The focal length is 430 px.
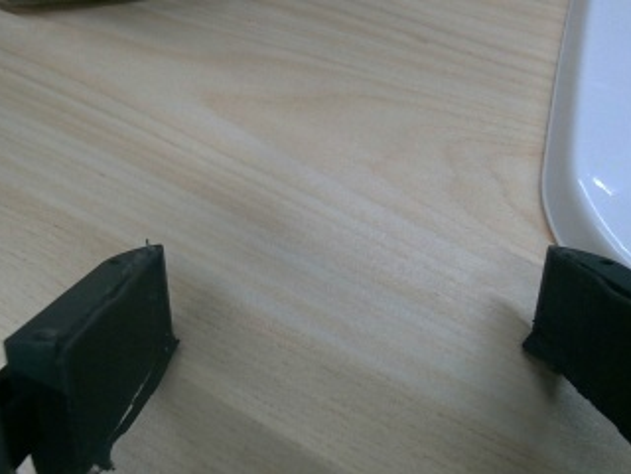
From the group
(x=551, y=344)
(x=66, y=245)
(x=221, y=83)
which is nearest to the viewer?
(x=551, y=344)

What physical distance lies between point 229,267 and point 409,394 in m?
0.052

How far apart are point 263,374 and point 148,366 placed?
28mm

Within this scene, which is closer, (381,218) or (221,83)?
(381,218)

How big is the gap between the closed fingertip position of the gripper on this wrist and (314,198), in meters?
0.020

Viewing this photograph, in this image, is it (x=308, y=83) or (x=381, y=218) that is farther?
(x=308, y=83)

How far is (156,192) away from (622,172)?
0.398ft

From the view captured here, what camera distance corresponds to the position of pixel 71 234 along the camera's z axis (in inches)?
4.42

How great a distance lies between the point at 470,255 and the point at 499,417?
0.126 ft

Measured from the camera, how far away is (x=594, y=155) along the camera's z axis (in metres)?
0.109

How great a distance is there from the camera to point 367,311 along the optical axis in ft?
0.337

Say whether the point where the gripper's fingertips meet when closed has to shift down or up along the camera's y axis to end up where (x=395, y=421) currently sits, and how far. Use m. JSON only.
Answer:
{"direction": "down", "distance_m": 0.033}

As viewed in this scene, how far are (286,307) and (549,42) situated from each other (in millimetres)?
131

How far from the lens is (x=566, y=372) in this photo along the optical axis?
0.263ft

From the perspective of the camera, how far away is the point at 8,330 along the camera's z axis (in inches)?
3.93

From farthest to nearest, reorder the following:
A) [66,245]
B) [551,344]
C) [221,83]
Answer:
[221,83], [66,245], [551,344]

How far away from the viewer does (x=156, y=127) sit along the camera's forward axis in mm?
130

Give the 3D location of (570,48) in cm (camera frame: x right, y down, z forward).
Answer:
(8.3, -6.1, 13.8)

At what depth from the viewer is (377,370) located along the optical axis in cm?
9.6

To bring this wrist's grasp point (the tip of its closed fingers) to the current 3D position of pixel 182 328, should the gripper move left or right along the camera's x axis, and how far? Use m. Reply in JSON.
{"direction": "left", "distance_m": 0.040}

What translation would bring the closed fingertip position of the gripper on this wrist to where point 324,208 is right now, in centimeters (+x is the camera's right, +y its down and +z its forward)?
(-0.6, -1.4, 0.4)

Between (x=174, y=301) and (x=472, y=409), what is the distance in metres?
0.072

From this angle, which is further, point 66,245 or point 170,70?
point 170,70

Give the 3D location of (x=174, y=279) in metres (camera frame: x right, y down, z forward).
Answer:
(-0.035, 0.011, 0.106)

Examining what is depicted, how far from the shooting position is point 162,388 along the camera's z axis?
0.309 ft

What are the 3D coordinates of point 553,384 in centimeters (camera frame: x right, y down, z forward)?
(5.3, 3.3, 9.5)

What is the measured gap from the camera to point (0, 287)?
105 mm
